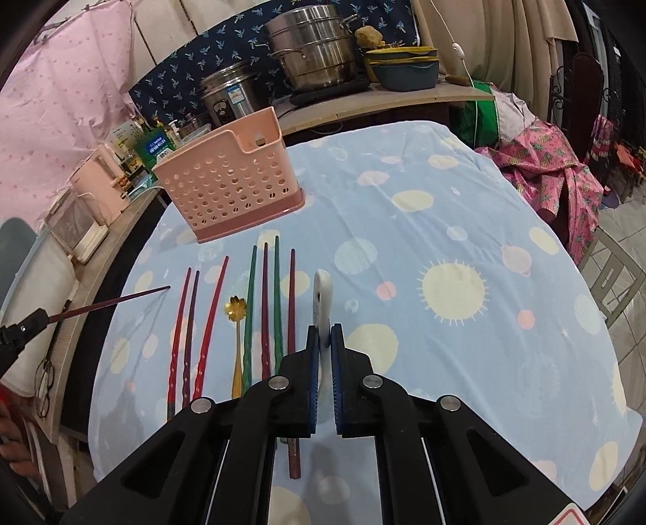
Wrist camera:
In this picture, how far from the camera is point (357, 337) in centimeters? A rough figure will do. Spell it out.
twenty-one centimetres

how far away is the gold spoon @ (238, 343) from the camera in this shot
In centimeters, please. A rough figure will do. Spell it out.
twenty-four centimetres

Point (160, 270) — depth in centimeters? A rough figure will do. Spell it out.
thirty-six centimetres

Please compute the straight-line distance between the pink perforated holder @ (232, 177) and the gold spoon @ (238, 343). In centimeters, please. A rough figure will do. Spell it out.
twenty-one centimetres

Compared with the pink perforated holder @ (232, 177), is the blue dotted tablecloth @ (444, 225) farther from the camera?
nope

Q: distance between point (182, 123) and the blue dotted tablecloth @ (444, 225) in centimeters? A rough figure will do. Spell it out.
one hundred forty centimetres

From this vantage point, how far off is point (440, 80) in centimeters? A rough figure will do. Spell it out.
sixty-four centimetres

